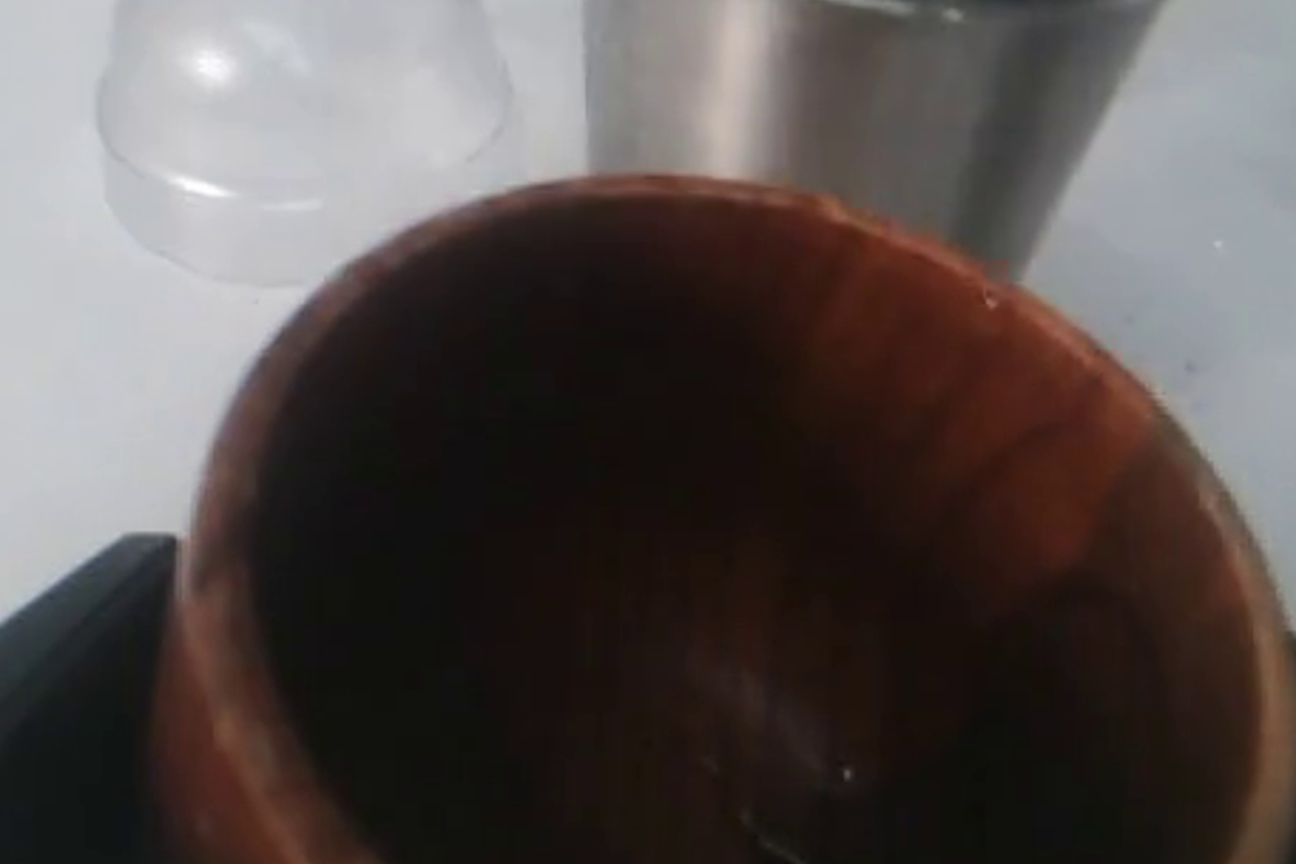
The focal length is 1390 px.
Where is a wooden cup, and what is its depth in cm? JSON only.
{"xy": [709, 621], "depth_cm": 12.9}
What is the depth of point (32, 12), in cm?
35.7
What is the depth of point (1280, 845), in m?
0.075
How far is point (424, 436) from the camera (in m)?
0.108
